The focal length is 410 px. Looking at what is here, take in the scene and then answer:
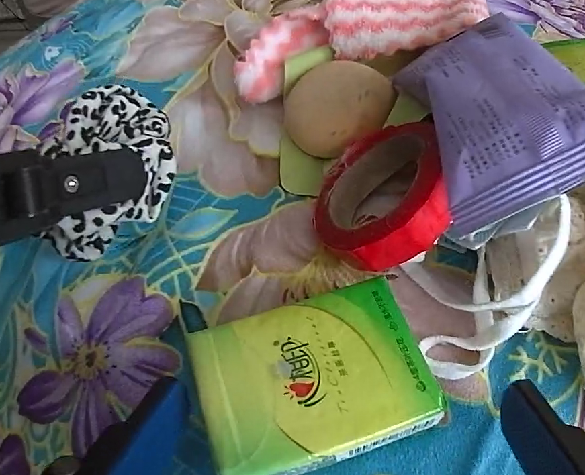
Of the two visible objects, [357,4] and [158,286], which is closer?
[158,286]

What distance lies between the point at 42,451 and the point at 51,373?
31 mm

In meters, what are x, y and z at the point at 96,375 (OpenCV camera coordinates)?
(-0.074, 0.049, 0.135)

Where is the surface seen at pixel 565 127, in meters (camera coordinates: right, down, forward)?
(0.074, -0.032, 0.094)

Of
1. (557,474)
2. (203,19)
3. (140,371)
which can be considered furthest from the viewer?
(203,19)

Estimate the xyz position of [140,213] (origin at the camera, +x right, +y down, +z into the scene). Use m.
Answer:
(-0.059, -0.010, 0.153)

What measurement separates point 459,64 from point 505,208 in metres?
0.058

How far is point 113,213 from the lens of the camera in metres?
0.138

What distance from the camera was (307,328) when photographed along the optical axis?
0.381ft

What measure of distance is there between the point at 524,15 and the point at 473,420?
0.992 feet

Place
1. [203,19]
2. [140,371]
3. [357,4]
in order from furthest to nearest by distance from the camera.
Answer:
[203,19]
[357,4]
[140,371]

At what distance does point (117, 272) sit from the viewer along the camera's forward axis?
16.0 cm

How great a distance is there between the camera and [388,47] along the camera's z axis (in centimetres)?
17.5

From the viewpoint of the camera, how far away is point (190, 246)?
16.3cm

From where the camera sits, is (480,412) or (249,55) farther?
(249,55)

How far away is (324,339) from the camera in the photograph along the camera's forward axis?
0.114 meters

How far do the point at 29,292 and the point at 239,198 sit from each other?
106 mm

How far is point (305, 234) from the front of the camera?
16.1 centimetres

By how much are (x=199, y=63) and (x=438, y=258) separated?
0.192m

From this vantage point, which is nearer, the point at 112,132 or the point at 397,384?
the point at 397,384

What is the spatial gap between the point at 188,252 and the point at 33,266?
82 millimetres

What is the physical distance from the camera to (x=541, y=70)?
0.364 ft

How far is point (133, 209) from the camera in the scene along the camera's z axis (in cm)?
15.0
